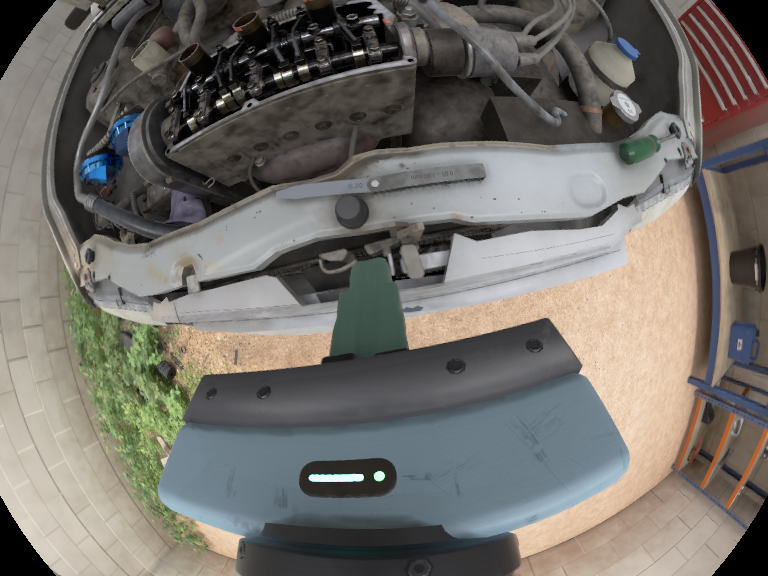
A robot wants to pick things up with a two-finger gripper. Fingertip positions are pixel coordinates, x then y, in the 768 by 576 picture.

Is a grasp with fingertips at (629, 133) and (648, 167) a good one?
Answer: Yes

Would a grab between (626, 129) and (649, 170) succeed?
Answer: Yes

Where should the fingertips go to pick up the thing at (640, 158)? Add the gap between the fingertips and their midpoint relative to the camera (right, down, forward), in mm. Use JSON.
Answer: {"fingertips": [[626, 132], [645, 169]], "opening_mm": 51, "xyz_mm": [316, -172, 186]}

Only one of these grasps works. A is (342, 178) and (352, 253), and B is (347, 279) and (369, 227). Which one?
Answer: A

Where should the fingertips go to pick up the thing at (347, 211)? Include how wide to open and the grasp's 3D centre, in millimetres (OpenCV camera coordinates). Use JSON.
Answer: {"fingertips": [[332, 230], [374, 197]], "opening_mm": 46, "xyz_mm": [-26, -63, 216]}

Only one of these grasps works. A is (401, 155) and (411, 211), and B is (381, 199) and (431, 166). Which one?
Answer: A

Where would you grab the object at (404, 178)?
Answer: [[392, 160], [393, 208]]

